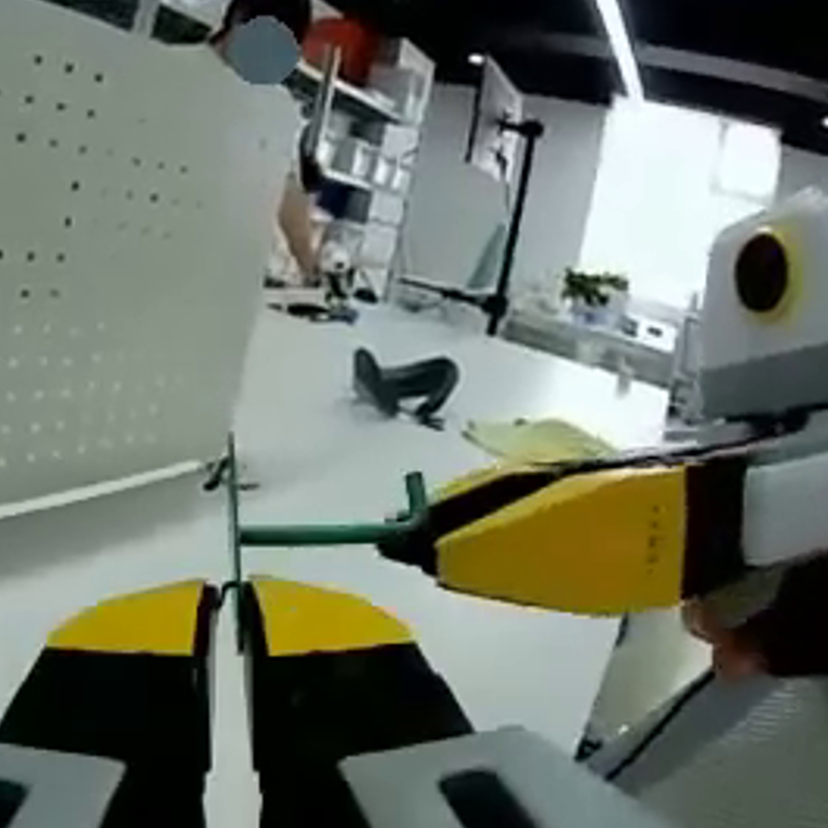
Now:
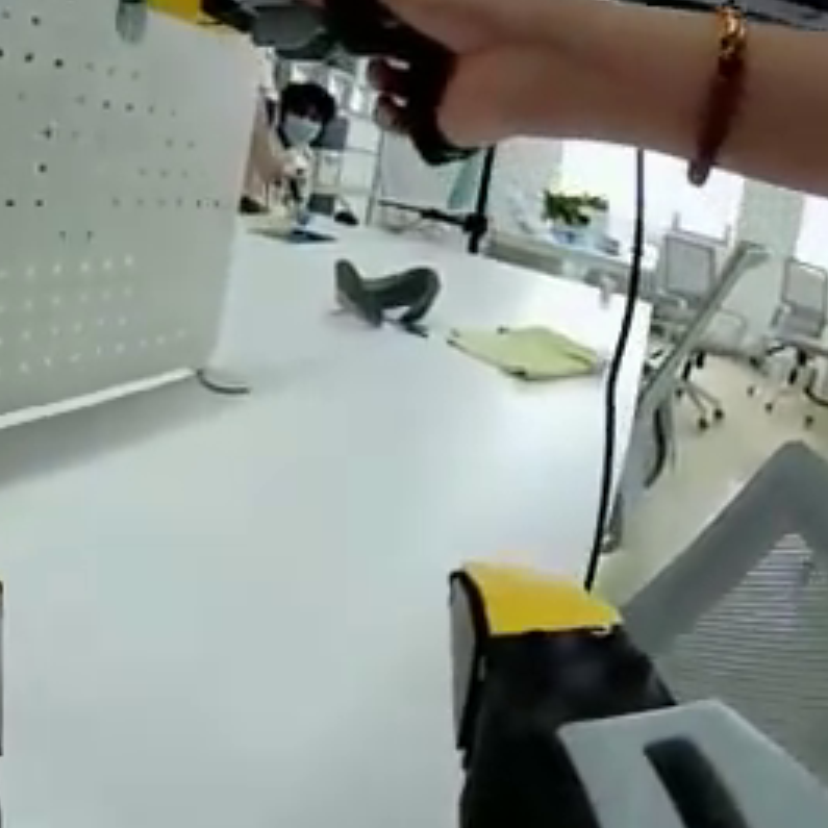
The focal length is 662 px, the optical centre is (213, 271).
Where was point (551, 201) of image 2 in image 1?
[571, 279]
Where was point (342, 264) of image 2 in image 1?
[361, 352]
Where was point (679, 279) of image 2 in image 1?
[696, 360]
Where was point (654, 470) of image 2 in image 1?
hidden
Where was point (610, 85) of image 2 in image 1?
moved
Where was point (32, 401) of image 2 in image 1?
[38, 491]
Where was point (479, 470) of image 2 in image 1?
hidden
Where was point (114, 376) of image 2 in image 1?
[122, 468]
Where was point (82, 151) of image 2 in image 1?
[103, 242]
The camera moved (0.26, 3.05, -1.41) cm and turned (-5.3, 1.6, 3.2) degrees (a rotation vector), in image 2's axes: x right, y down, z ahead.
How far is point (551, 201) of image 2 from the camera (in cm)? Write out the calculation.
In image 1: (571, 279)
Lens distortion: too large to triangulate
Depth ≈ 376.3 cm
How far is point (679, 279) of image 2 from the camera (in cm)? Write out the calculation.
In image 1: (696, 360)
Lens distortion: too large to triangulate
Depth ≈ 301.0 cm
